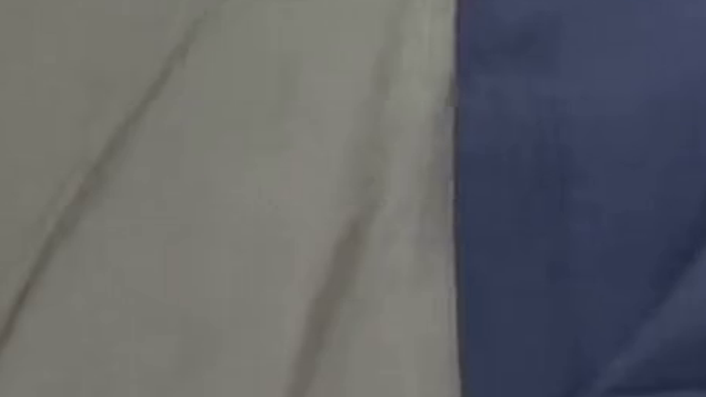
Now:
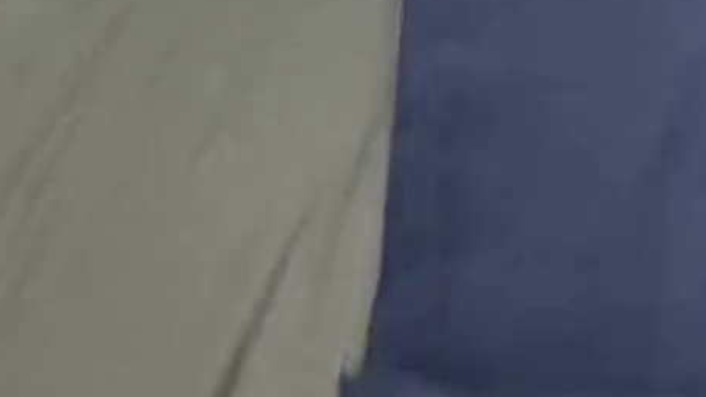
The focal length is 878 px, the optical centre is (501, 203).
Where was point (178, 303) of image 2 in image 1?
out of view
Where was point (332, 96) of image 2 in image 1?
out of view
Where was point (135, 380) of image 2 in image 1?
out of view
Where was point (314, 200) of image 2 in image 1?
out of view
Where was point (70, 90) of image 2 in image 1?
out of view
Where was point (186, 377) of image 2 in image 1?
out of view
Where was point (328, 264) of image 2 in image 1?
out of view
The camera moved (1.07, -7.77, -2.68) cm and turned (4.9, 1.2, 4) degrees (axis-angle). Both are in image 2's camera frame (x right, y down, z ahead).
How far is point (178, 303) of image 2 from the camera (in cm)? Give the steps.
In image 1: out of view, so can't triangulate
Depth by eye ≈ 21.9 cm
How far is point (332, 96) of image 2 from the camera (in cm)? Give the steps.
In image 1: out of view, so can't triangulate
Depth by eye ≈ 26.0 cm
